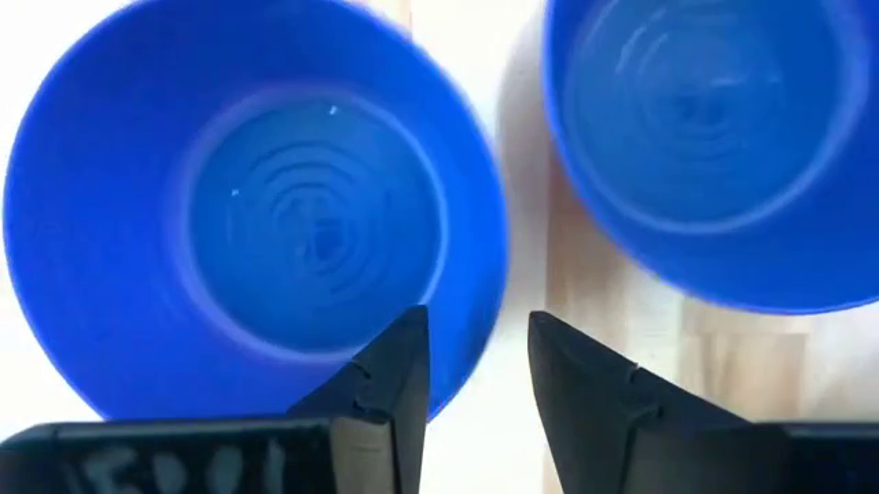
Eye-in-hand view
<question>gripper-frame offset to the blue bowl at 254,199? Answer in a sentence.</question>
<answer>Expressed in the hand's own frame, the displacement to the blue bowl at 254,199 is 73 millimetres left, 21 millimetres up and 48 millimetres forward.</answer>
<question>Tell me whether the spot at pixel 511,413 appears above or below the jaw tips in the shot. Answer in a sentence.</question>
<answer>In the shot, the spot at pixel 511,413 is below the jaw tips.</answer>
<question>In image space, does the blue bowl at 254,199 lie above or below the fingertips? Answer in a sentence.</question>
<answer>The blue bowl at 254,199 appears above the fingertips in the photo.</answer>
